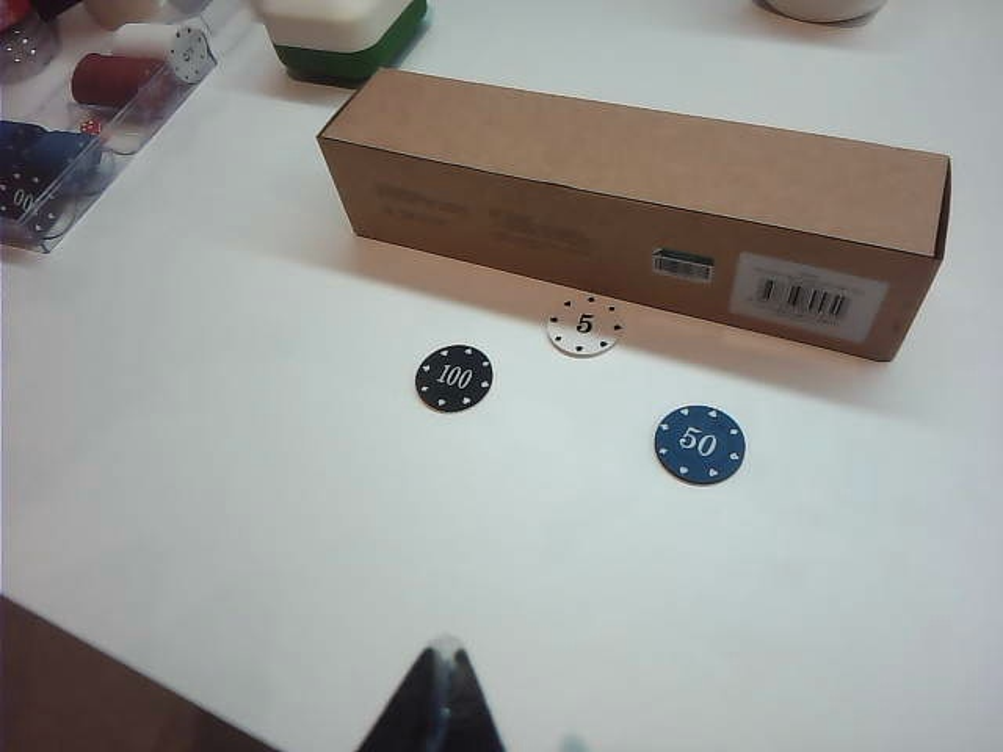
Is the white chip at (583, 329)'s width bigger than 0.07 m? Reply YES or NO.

NO

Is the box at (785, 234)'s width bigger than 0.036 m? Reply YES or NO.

YES

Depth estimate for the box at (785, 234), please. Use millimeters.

294 mm, roughly.

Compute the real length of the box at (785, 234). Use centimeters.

28.7 cm or so.

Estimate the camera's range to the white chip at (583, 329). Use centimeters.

Maybe 35.6 cm.

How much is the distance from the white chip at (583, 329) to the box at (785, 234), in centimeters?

Around 10.5 cm.

